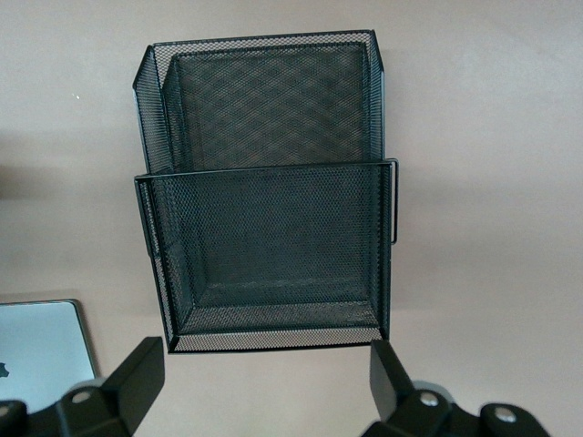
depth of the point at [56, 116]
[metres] 0.471 metres
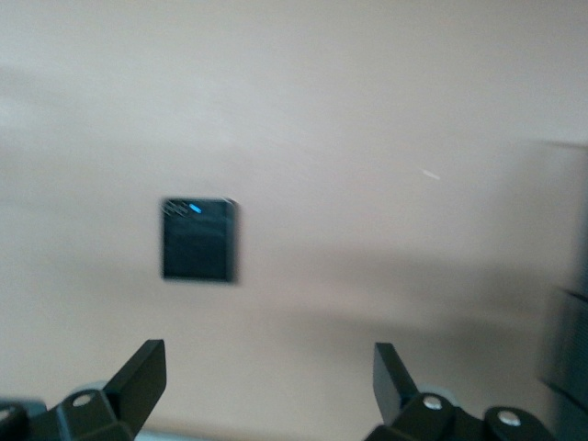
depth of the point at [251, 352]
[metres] 0.361 metres
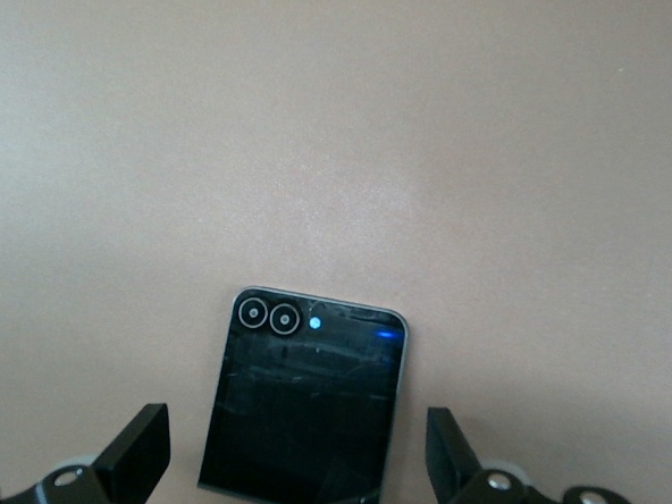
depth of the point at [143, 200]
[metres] 0.208 metres
